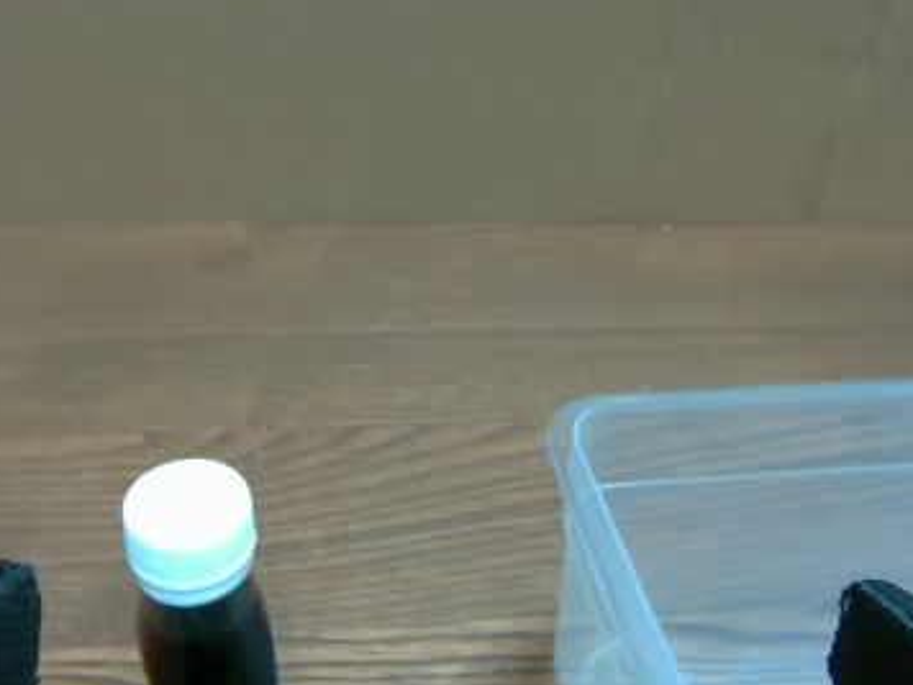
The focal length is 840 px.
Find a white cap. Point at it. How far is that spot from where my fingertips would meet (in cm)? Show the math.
Where the fingertips would meet: at (428, 610), depth ~ 9.5 cm
White cap: at (188, 501), depth ~ 19.1 cm
Ahead = object depth - fingertip depth = 19.1 - 9.5 = 9.6 cm
Right of the fingertips ~ -5.6 cm
Down from the fingertips ~ 0.9 cm
Straight-line distance = sqrt(ahead**2 + right**2 + down**2) = sqrt(9.6**2 + (-5.6)**2 + 0.9**2) = 11.2 cm
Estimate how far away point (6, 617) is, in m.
0.089
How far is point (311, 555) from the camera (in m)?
0.327
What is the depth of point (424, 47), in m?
0.553
